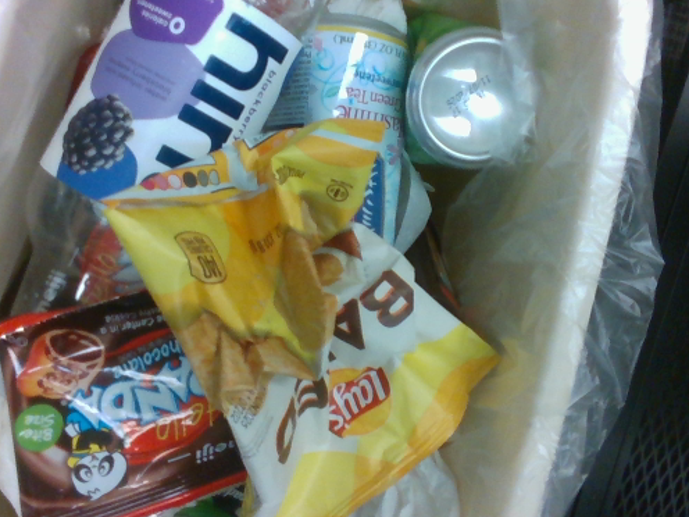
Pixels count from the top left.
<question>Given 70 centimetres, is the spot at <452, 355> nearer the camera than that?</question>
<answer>Yep</answer>
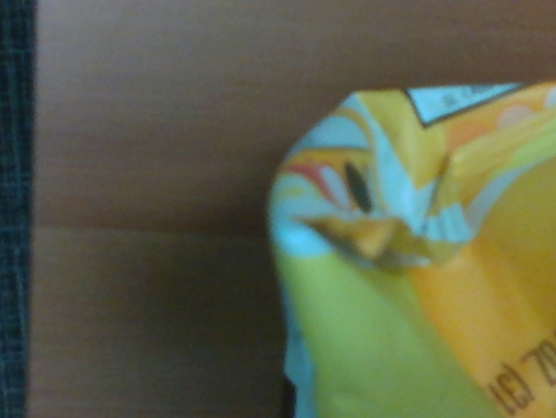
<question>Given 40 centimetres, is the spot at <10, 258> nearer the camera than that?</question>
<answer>Nope</answer>
